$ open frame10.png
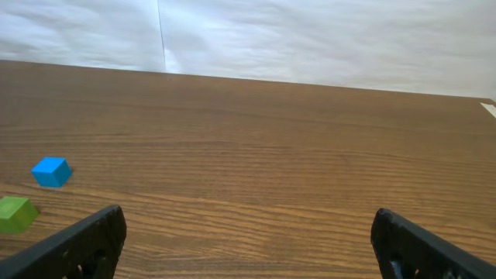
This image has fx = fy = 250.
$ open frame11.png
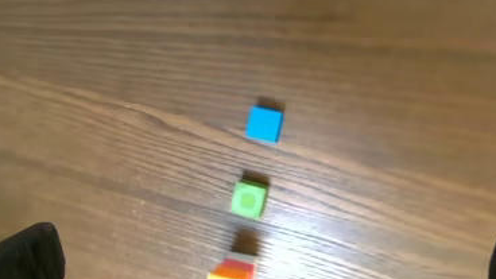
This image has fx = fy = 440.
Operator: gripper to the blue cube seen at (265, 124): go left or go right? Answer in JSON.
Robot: {"answer": "left"}
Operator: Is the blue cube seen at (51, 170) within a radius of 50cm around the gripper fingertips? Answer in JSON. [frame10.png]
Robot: {"answer": true}
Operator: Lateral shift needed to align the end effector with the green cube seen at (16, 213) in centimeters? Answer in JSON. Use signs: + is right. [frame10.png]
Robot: {"right_cm": -23.8}
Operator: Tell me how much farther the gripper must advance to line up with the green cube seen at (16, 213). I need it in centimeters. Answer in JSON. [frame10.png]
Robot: {"answer_cm": 11.4}
